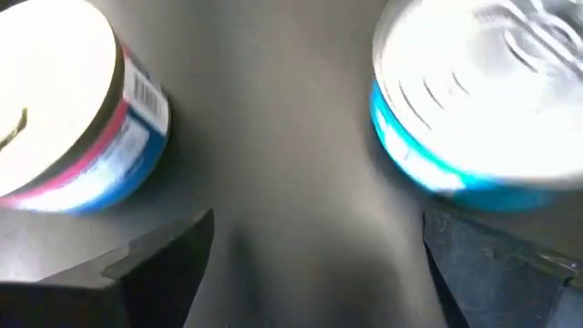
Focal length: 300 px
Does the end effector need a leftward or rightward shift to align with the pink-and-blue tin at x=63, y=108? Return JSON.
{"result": "left"}
